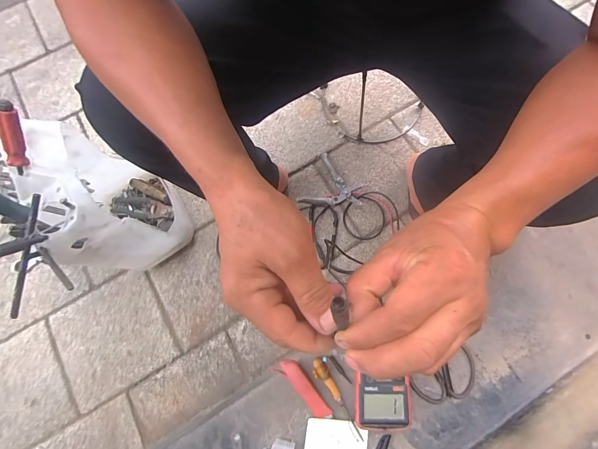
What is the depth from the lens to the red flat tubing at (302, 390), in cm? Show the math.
Opposite edges: (282, 360), (328, 417)
True size parallel to the image plane ≈ 12.3 cm
Size in pixels = √((328 - 282)² + (417 - 360)²) = 73 px
Focal length ≈ 300 px
Depth = focal length × true size / size in pixels = 300 × 12.3 / 73 = 50.5 cm
